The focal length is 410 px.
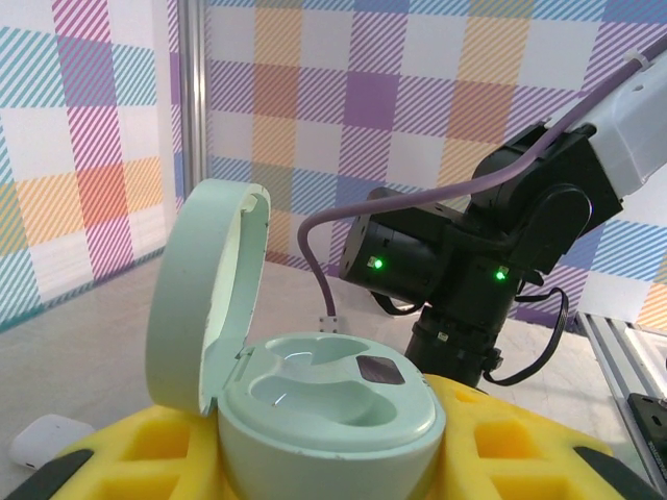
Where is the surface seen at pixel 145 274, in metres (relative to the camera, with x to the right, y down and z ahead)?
(-0.298, 0.038, 0.668)

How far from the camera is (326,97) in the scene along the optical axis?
707mm

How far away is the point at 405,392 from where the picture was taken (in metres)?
0.07

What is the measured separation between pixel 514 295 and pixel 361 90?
507 mm

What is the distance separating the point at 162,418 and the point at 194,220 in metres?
0.03

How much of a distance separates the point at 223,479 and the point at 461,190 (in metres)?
0.22

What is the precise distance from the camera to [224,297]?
9.6 centimetres

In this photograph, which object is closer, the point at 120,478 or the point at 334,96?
the point at 120,478

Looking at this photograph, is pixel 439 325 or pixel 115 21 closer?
pixel 439 325

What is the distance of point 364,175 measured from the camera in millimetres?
731

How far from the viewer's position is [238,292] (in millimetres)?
103

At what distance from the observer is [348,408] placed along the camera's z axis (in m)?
0.07

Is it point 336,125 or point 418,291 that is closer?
point 418,291

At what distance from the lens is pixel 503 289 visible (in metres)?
0.27

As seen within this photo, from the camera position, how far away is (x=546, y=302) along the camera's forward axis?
690 mm

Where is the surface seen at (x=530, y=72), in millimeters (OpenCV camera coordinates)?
(300, -264, 597)

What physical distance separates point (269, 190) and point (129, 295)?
327 mm

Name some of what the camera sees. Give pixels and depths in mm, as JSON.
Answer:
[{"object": "mint-green charging case", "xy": [328, 406], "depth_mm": 67}]
